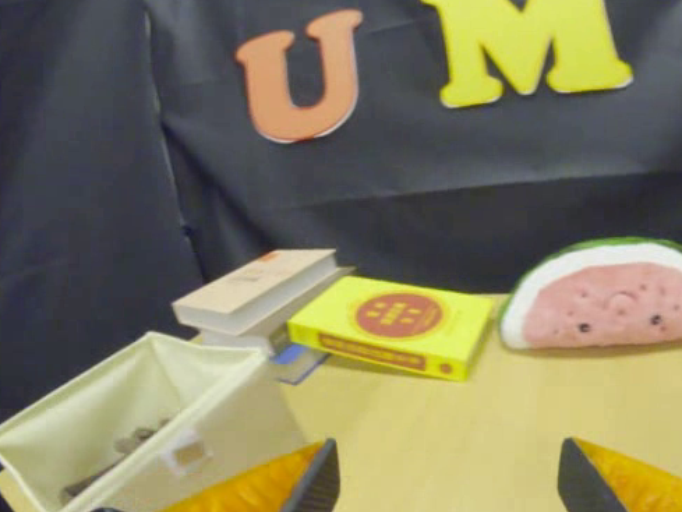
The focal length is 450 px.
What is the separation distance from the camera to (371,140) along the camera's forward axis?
0.909 m

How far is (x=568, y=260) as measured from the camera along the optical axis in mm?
512

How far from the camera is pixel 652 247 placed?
0.451 m

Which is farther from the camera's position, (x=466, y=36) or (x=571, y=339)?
(x=466, y=36)

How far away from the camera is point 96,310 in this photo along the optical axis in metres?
1.059

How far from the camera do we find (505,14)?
2.229 feet

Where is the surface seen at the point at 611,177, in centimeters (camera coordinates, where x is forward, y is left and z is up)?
(68.1, -47.1, 16.2)

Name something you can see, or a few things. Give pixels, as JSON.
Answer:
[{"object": "open box", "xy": [43, 444]}]

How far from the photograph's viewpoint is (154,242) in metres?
1.173

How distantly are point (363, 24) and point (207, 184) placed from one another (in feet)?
2.046

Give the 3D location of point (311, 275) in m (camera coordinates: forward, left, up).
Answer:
(0.798, 0.053, -0.039)

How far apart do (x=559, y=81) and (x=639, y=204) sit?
299 millimetres

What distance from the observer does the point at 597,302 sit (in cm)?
47.9

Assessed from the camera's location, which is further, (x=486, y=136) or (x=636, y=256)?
(x=486, y=136)

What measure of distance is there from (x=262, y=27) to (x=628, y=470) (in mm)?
1148

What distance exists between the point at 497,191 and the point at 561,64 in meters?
0.305

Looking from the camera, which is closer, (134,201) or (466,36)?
(466,36)

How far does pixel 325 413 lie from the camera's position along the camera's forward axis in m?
0.518
